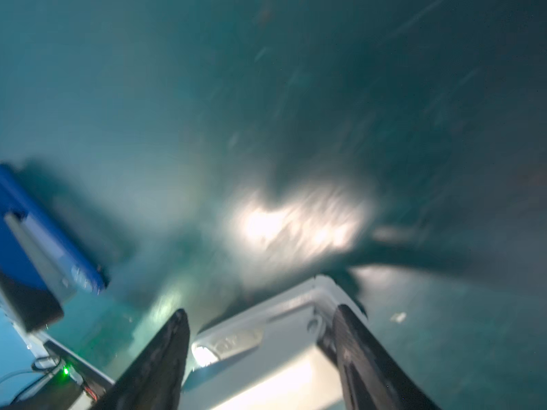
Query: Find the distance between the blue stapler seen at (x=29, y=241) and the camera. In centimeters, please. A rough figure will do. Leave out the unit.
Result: 20
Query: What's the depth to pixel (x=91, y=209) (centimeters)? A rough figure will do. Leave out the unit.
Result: 17
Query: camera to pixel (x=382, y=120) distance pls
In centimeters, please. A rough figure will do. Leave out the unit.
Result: 8
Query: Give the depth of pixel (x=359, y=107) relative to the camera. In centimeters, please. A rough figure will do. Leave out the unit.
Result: 8
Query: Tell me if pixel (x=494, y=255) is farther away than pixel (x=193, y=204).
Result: no
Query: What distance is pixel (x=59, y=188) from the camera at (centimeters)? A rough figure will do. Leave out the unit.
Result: 18
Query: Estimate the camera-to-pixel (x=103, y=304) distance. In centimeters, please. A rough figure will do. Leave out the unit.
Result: 25
